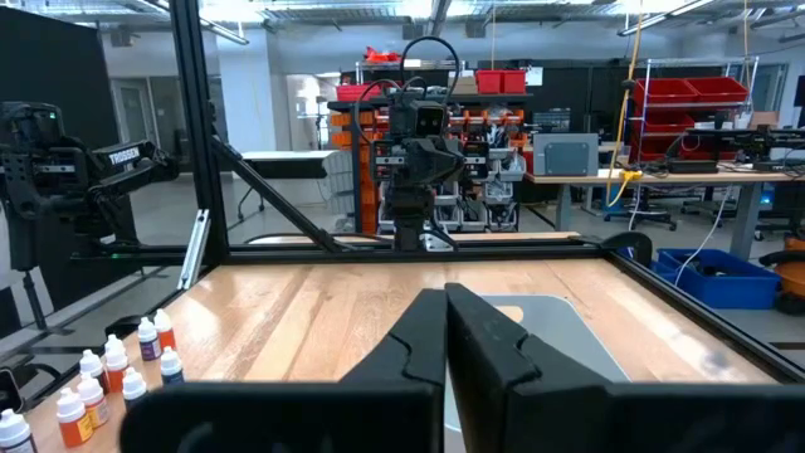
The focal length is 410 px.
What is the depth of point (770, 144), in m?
2.953
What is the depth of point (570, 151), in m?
2.238
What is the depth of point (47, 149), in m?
0.665
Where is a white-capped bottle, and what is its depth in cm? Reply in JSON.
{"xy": [146, 331], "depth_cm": 45.2}
